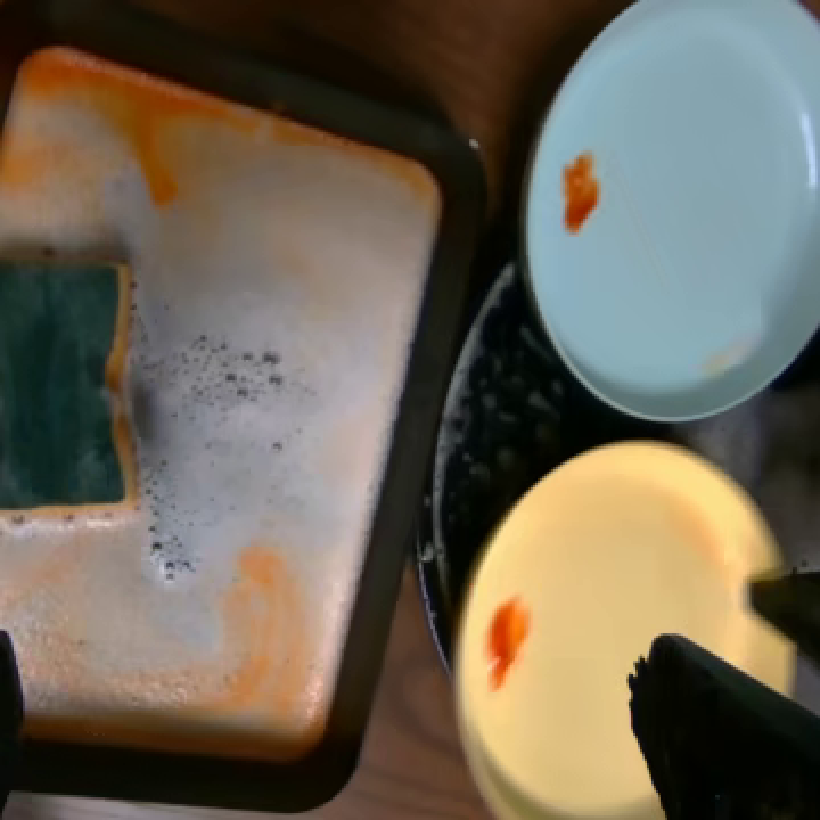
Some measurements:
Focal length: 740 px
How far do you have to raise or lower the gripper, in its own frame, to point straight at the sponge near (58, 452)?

In gripper coordinates, the vertical correction needed to align with the sponge near (58, 452) is 5.7 cm down.

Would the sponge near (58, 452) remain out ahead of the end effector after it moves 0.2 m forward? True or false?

False.

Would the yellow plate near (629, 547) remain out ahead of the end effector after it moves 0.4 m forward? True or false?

False.

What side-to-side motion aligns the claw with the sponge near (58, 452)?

It comes to 9.6 cm left.

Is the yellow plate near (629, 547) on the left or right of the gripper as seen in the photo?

Should be right.

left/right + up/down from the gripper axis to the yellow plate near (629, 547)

Move the gripper 14.4 cm right and 14.2 cm down.

